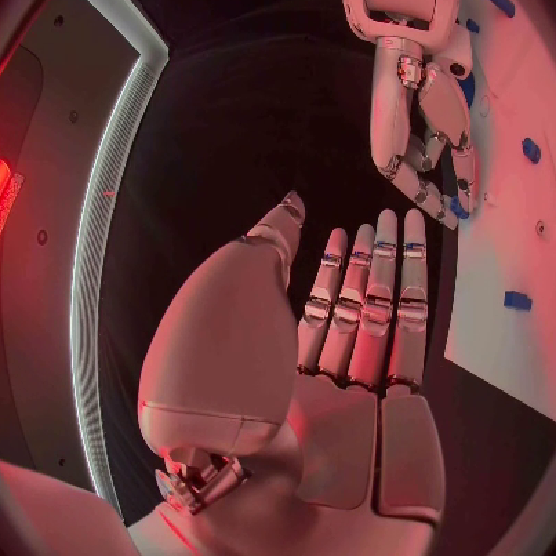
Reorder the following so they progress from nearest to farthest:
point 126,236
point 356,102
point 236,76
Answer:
point 356,102 < point 236,76 < point 126,236

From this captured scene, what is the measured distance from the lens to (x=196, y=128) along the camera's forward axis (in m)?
0.66

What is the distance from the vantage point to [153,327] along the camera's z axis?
65.7cm

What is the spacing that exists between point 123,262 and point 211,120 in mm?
702

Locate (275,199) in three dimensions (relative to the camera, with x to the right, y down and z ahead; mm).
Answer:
(-8, -182, 526)

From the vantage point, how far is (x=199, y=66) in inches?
28.60

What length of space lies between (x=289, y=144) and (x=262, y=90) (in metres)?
0.26

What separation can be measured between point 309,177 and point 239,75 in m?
0.55

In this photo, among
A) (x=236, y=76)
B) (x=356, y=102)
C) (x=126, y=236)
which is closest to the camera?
(x=356, y=102)

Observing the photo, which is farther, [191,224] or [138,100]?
[138,100]

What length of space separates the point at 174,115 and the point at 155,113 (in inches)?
10.36

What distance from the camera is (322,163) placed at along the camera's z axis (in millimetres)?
480

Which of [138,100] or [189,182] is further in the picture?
[138,100]

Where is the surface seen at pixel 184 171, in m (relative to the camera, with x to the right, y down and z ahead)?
(-0.382, -0.342, 0.661)

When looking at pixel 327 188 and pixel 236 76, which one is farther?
pixel 236 76

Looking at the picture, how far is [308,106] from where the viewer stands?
50.4 centimetres

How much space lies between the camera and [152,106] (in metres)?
0.86

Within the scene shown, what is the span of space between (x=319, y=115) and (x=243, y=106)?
29.9cm

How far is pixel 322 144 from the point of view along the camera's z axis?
1.585 feet

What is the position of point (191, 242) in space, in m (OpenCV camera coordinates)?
(-0.304, -0.098, 0.614)

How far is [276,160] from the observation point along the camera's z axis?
1.729 ft

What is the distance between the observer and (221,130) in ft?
2.01

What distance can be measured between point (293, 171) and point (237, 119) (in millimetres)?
307
